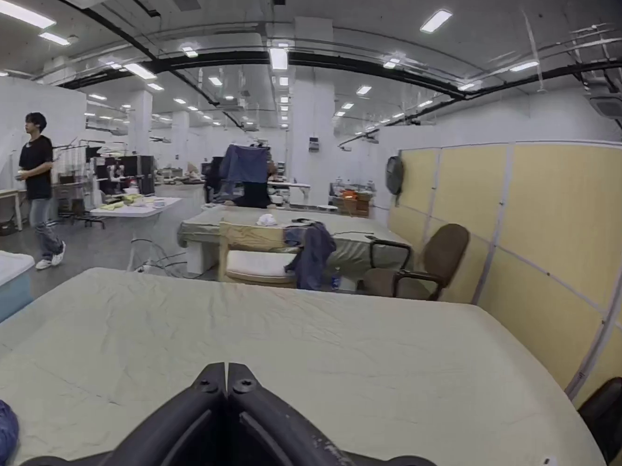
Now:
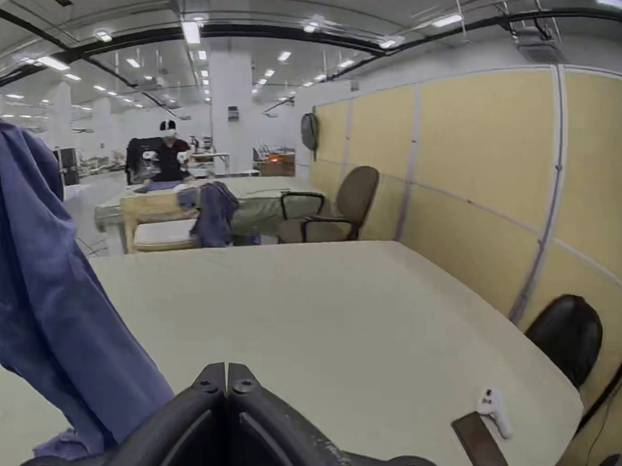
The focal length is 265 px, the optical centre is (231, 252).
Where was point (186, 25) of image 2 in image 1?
[274, 50]
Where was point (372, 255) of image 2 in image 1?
[459, 319]
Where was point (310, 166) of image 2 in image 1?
[390, 210]
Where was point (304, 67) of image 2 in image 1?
[382, 103]
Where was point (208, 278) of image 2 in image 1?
[315, 325]
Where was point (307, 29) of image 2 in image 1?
[388, 65]
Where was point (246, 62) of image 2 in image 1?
[329, 94]
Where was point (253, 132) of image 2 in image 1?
[331, 165]
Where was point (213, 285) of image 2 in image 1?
[322, 333]
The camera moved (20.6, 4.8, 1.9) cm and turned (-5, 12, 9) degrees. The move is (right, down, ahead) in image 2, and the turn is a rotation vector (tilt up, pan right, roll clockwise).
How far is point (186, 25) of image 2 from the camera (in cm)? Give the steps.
Match in image 1: (274, 50)
Lens distortion: too large to triangulate
Depth by eye ≈ 379.3 cm
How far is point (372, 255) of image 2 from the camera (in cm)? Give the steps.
Match in image 1: (459, 319)
Lens distortion: too large to triangulate
Depth by eye ≈ 100.7 cm
